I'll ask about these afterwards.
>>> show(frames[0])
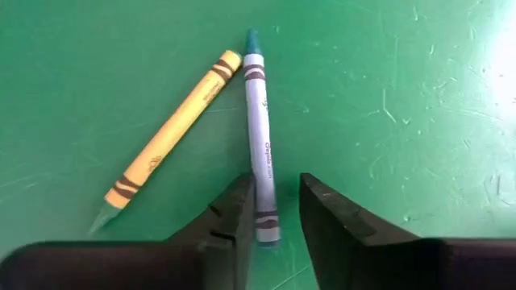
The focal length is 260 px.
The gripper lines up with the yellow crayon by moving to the left.
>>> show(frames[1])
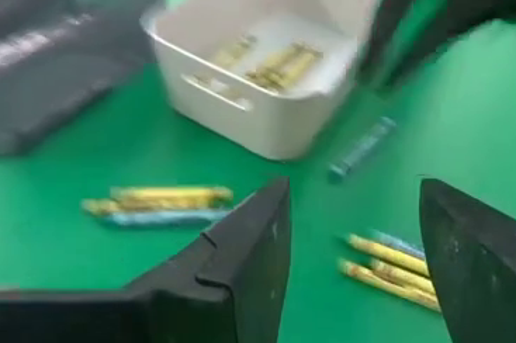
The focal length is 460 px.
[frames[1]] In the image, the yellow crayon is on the right.
